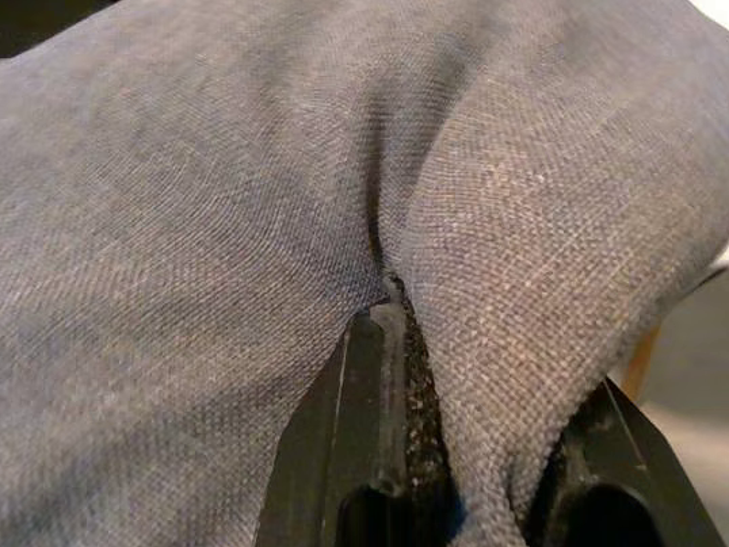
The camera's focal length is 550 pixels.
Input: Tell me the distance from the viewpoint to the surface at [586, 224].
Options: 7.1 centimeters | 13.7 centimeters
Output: 7.1 centimeters
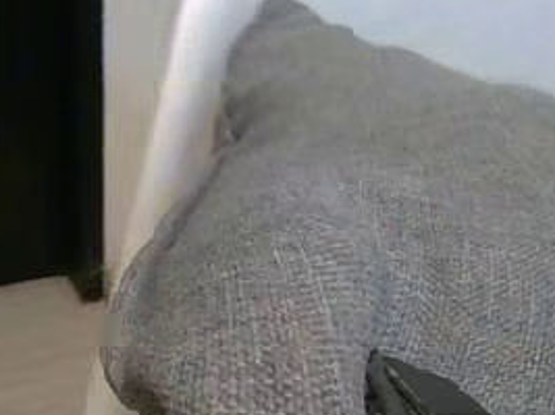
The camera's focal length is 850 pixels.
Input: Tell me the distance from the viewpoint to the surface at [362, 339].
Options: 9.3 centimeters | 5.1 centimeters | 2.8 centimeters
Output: 9.3 centimeters
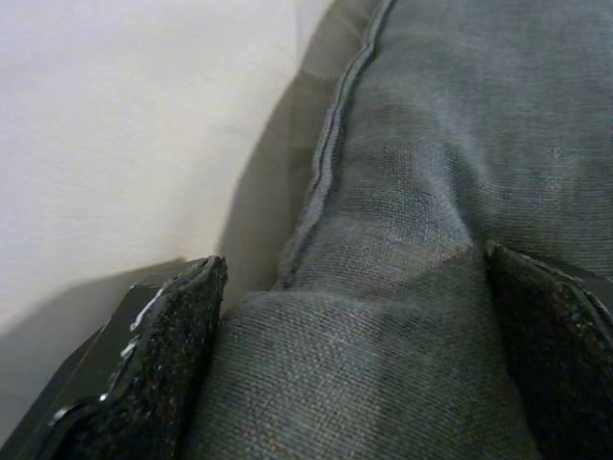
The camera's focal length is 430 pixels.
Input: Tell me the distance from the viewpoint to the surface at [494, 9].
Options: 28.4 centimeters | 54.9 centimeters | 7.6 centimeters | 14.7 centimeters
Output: 14.7 centimeters
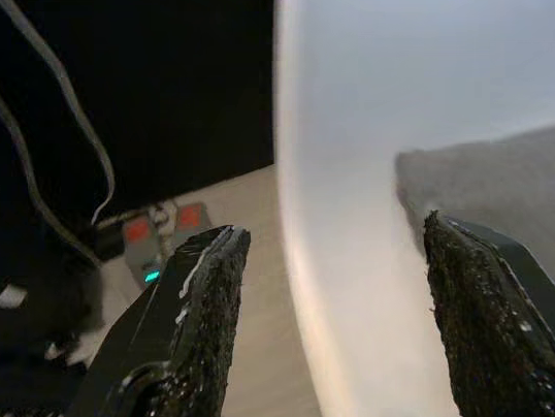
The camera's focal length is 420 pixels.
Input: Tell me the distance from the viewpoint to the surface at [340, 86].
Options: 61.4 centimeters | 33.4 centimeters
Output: 33.4 centimeters
